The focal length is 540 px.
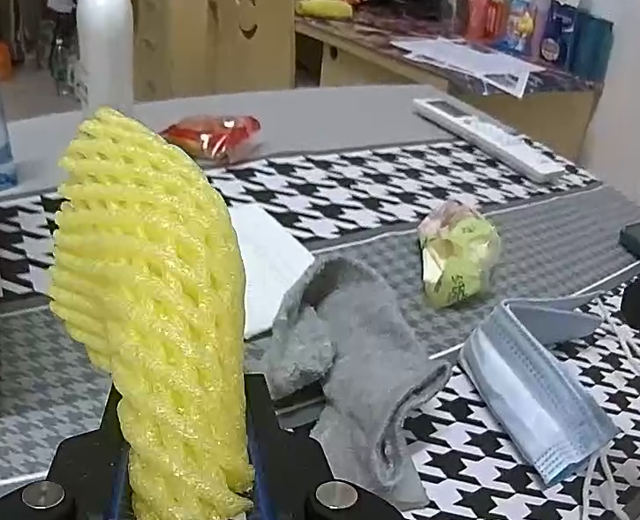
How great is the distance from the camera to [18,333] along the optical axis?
23.9 centimetres

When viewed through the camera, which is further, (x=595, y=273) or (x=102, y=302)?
(x=595, y=273)

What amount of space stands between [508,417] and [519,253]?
176 mm

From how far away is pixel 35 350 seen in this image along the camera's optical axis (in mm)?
232

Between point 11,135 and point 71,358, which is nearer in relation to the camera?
point 71,358

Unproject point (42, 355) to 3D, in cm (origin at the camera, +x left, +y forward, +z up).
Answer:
(12.9, 23.1, -4.7)

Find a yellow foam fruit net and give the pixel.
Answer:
(157,308)

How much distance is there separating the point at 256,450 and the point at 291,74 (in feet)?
3.636

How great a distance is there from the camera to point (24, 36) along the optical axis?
2.840 meters

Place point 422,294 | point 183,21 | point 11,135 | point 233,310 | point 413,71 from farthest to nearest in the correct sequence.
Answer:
1. point 183,21
2. point 413,71
3. point 11,135
4. point 422,294
5. point 233,310

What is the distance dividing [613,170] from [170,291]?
51.26 inches

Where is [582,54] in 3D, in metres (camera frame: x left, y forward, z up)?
(-0.620, 1.072, 0.445)

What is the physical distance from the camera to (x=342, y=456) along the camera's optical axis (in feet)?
0.649

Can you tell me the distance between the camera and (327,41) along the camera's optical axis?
996 mm

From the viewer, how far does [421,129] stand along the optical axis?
22.28 inches

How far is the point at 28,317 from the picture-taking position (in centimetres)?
24.9

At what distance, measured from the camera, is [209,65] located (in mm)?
1426

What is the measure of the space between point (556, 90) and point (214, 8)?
93.4cm
